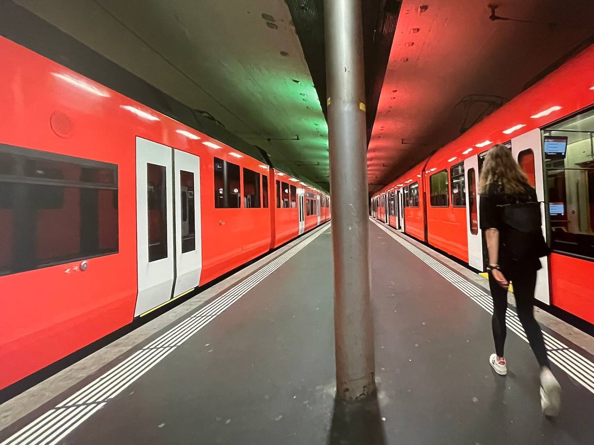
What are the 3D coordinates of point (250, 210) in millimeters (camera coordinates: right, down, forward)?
(-1070, -276, 6109)

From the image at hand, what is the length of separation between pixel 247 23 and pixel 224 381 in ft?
16.4

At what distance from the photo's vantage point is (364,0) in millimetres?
3285

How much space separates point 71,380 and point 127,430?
88 centimetres

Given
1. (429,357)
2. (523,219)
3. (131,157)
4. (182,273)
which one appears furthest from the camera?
(182,273)

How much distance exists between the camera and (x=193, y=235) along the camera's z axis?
3.84 meters

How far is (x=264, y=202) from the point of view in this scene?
23.9ft

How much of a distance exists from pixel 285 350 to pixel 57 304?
1.90 meters

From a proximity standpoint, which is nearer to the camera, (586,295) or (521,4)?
(586,295)

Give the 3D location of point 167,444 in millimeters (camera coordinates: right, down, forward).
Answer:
(-744, 1275, 1533)

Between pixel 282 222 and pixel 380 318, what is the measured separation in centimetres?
669

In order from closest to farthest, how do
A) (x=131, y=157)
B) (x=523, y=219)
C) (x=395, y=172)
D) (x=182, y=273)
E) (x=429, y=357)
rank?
(x=523, y=219)
(x=429, y=357)
(x=131, y=157)
(x=182, y=273)
(x=395, y=172)

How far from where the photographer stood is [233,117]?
915 cm

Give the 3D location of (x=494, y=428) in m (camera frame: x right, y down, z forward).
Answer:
(1.16, 1.21, 1.57)

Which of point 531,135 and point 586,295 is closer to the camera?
point 586,295

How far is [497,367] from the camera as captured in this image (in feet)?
6.73

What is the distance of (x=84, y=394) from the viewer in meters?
1.96

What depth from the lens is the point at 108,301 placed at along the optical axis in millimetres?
2518

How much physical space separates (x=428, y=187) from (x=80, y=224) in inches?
318

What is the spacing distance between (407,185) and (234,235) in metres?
8.41

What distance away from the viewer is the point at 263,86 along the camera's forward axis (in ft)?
21.7

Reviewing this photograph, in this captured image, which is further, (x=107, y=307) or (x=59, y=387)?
(x=107, y=307)

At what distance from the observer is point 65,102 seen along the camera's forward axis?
2.15 m
